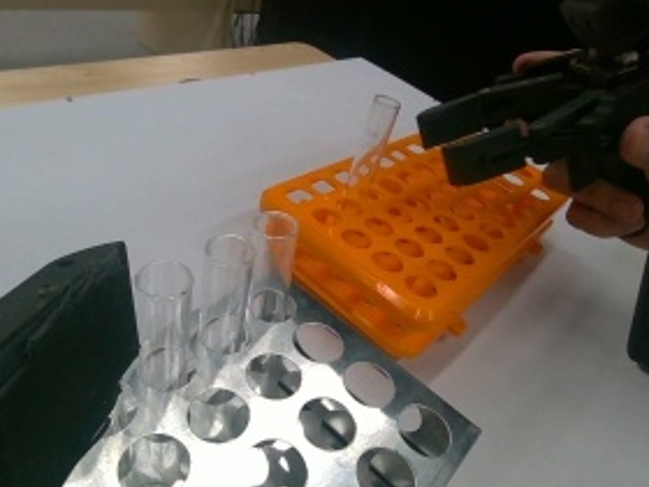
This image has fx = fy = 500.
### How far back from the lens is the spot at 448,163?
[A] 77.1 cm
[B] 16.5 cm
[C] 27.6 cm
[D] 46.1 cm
C

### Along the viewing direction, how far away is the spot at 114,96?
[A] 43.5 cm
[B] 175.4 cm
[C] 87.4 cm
A

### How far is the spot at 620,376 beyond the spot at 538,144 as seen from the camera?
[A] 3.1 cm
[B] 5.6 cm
B

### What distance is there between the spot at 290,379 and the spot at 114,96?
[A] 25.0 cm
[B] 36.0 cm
B

